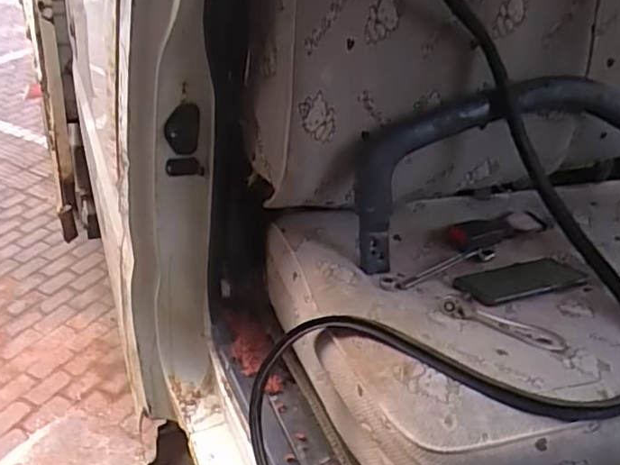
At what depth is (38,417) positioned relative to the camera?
2132 millimetres

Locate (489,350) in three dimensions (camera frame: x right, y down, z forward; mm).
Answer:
(192, 130, 691)

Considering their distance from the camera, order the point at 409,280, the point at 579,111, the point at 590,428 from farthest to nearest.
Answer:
the point at 579,111, the point at 409,280, the point at 590,428

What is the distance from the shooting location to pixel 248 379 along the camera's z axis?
2.993 ft

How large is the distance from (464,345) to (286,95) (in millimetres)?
386

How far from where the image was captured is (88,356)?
245.9 cm

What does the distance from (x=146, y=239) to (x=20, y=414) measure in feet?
5.03

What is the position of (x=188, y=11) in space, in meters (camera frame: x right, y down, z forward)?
(-0.155, -0.269, 0.817)

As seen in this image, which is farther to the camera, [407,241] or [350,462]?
[407,241]

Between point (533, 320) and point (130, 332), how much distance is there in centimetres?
69.6

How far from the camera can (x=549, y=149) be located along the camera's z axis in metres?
1.00

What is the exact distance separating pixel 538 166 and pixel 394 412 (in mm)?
516

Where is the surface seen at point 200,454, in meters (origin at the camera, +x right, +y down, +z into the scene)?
(-0.168, 0.340, 0.906)

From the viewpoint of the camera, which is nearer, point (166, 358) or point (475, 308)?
point (475, 308)

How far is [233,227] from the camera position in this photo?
1.00m

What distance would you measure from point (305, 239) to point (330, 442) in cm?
28.4

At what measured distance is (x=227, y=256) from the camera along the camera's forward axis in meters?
1.04

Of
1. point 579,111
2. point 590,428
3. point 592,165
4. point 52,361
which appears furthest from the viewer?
point 52,361

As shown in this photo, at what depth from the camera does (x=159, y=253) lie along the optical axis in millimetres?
1010

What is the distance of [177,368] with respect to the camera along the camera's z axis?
102.6cm

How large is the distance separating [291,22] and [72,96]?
1611 mm

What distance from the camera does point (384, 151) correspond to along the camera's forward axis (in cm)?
84.3
